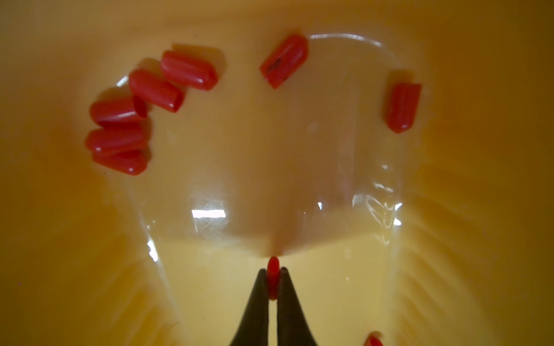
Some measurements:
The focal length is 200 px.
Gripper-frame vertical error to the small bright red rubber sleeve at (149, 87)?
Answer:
Up by 8.1 cm.
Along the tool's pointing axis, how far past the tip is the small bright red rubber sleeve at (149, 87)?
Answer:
1.3 cm.
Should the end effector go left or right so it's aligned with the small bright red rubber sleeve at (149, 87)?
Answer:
Left.
